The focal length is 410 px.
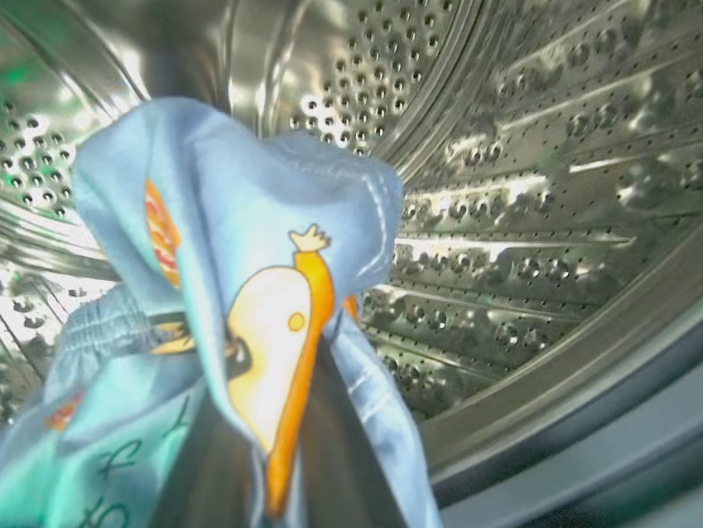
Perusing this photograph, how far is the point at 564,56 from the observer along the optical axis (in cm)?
27.5

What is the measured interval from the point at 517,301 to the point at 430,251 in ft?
0.281

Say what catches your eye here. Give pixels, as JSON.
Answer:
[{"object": "clothes", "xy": [222, 226]}]

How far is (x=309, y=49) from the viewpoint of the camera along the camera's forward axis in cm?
32.7

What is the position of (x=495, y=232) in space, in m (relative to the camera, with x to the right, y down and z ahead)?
(0.099, -0.022, 0.302)

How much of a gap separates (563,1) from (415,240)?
19.2 cm

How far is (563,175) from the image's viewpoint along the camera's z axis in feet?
0.889

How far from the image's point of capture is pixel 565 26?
27.2 centimetres

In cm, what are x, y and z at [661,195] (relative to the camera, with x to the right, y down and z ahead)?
(15.2, -3.4, 22.1)

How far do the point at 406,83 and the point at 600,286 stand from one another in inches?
8.87

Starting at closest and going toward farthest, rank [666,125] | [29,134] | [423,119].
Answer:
[666,125], [29,134], [423,119]

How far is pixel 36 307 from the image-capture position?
278mm

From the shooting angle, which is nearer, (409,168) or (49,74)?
(49,74)

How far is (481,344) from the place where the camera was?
0.914 feet

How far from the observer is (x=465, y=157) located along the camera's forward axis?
1.131 feet

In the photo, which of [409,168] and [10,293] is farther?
[409,168]

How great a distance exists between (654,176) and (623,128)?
0.036 m

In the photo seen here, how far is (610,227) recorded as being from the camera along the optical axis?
240mm
